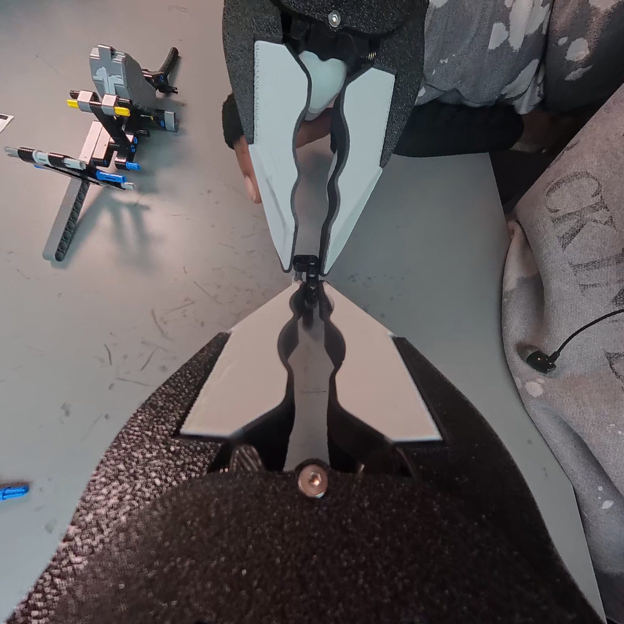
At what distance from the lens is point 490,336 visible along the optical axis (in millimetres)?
201

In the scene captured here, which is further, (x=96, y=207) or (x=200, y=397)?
(x=96, y=207)

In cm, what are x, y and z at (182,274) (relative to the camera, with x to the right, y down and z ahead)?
(-9.4, -2.8, 19.1)

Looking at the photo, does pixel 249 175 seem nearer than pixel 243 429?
No

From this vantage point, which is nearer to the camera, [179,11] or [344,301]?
[344,301]

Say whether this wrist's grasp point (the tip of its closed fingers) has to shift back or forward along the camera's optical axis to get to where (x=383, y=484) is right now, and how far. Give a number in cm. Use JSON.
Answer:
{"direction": "back", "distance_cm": 10.2}

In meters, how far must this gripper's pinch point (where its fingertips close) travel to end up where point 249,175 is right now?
0.085

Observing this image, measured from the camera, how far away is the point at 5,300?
0.170m

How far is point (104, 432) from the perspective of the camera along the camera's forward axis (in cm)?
15.0

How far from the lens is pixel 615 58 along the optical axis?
0.674ft

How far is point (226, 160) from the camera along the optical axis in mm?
235

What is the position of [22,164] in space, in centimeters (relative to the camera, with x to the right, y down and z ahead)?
(-23.0, -11.7, 20.9)

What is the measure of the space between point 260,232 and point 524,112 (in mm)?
299

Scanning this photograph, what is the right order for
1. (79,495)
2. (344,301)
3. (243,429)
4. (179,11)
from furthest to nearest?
1. (179,11)
2. (79,495)
3. (344,301)
4. (243,429)

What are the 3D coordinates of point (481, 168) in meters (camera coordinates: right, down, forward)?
(0.175, -0.147, 0.269)

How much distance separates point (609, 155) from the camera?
0.541ft

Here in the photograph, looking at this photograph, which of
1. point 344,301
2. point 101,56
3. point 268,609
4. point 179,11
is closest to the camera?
point 268,609

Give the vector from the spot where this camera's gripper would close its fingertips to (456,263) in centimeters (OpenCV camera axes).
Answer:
(12.3, -2.7, 7.0)

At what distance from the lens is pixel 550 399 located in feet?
0.535

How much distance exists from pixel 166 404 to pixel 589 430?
212mm

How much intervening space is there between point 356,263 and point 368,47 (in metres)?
0.123

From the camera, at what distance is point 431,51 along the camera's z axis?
0.697 feet

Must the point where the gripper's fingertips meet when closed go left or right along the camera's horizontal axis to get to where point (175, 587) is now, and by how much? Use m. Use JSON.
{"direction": "left", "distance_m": 0.020}

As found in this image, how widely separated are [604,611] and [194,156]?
42.2cm

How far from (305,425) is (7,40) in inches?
18.06

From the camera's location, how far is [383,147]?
13.7 centimetres
